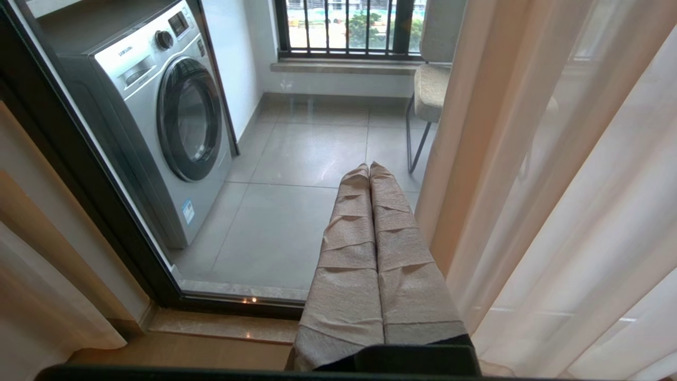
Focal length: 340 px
what depth is the point at (x=49, y=239) at
Give it in inches. Number only.
32.3
Identify the one closer to the camera: the point at (x=301, y=292) or the point at (x=21, y=161).
point at (x=21, y=161)
What's the length of the vector from the point at (x=301, y=292) to the point at (x=292, y=97), in inches? Number only.
48.4
Depth order question: does the point at (x=325, y=60) come after the point at (x=42, y=252) going away from the camera? (yes/no)
yes
Could you estimate how far the point at (x=34, y=186) is from the camera, in inches? Number only.
28.9
The point at (x=292, y=97) is how far from the camera, in inches? Number only.
79.0
